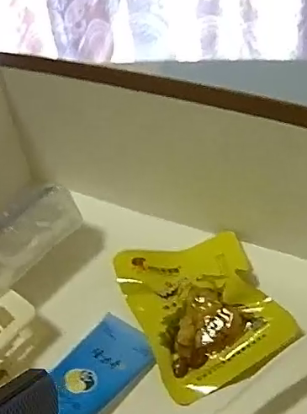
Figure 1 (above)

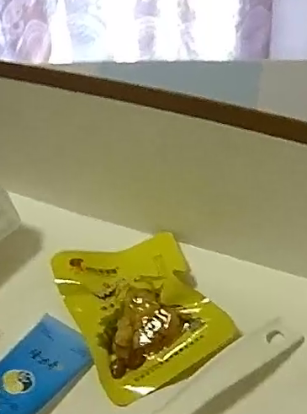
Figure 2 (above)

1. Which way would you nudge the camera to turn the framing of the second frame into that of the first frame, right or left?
left
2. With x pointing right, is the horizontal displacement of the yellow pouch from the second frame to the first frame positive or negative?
positive
